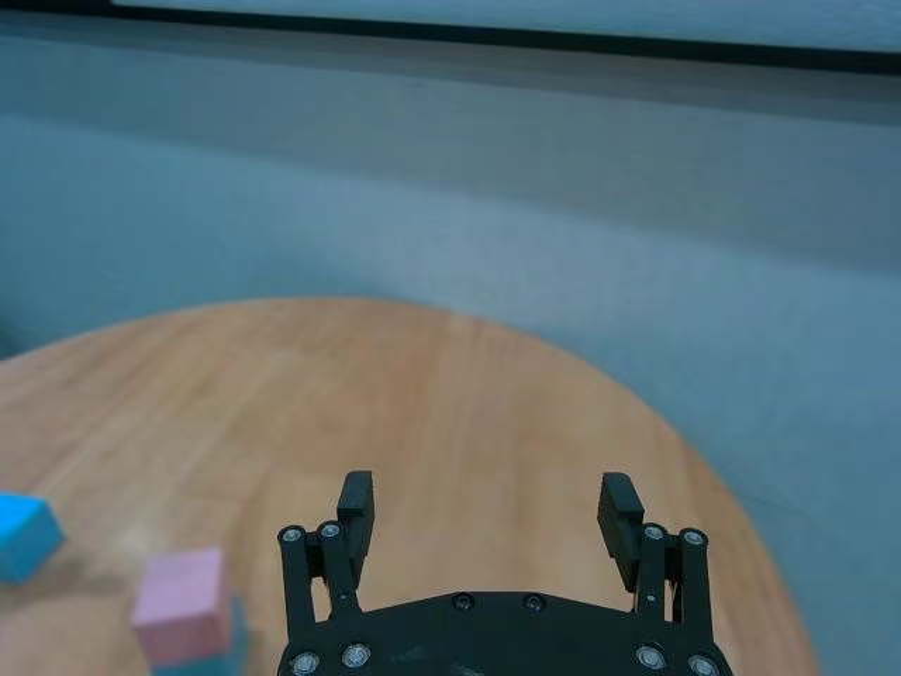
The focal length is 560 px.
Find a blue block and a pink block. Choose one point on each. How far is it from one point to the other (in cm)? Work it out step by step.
Blue block: at (30, 528), depth ≈ 28.3 cm
Pink block: at (183, 609), depth ≈ 21.2 cm
Difference across the image ≈ 11.4 cm
Depth difference = 28.3 - 21.2 = 7.1 cm
Distance = √(difference across the image² + depth difference²) = √(11.4² + 7.1²) = 13.4 cm
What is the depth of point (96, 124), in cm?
64.4
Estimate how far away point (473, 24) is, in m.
0.404
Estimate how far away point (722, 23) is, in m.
0.344
